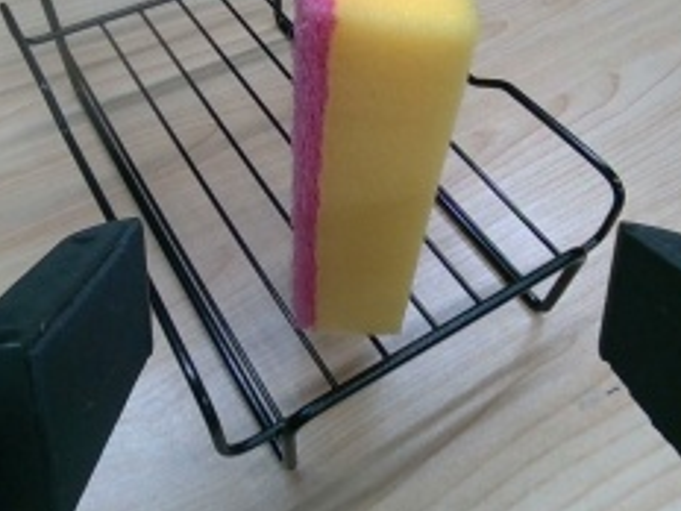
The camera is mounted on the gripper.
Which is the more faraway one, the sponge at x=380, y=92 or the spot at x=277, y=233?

The spot at x=277, y=233 is the more distant one.

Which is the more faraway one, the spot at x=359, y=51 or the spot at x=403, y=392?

The spot at x=403, y=392 is the more distant one.

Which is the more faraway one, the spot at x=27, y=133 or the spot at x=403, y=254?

The spot at x=27, y=133 is the more distant one.

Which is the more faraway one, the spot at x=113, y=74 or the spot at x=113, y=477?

The spot at x=113, y=74 is the more distant one.

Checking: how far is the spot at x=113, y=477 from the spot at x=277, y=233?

It's about 10.4 cm.

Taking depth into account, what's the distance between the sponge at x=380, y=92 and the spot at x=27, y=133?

Somewhere around 21.6 cm.

